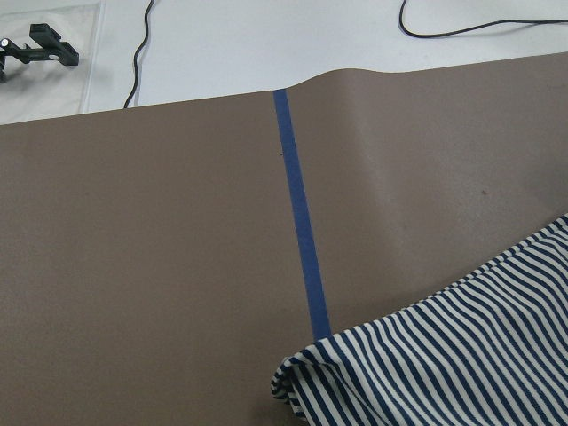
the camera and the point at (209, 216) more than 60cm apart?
nope
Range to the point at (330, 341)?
21.1cm
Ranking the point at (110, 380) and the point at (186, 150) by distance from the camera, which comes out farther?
the point at (186, 150)
